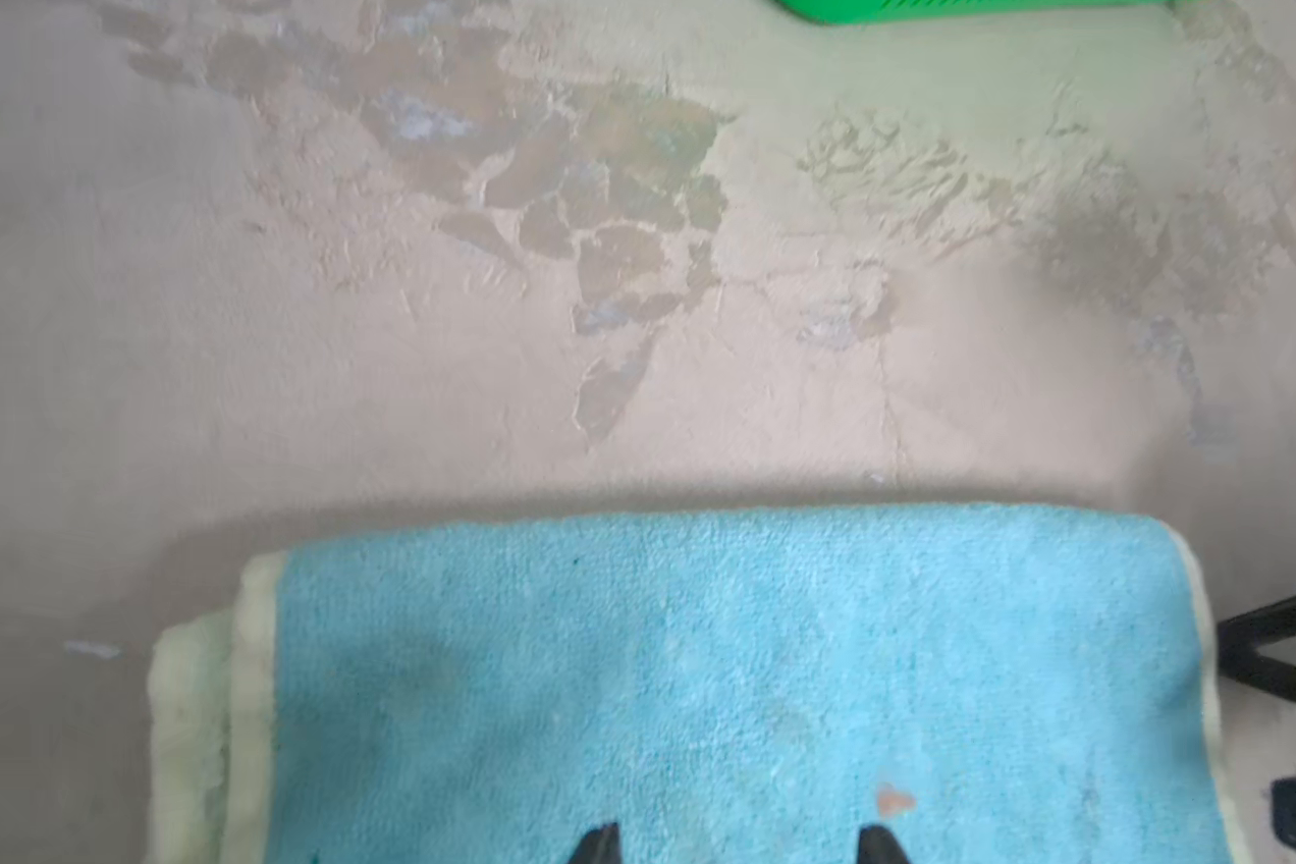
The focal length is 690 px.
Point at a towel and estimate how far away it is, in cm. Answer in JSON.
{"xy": [742, 684], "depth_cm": 16.7}
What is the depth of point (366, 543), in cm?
14.1
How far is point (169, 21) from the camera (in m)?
0.177
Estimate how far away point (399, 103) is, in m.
0.193
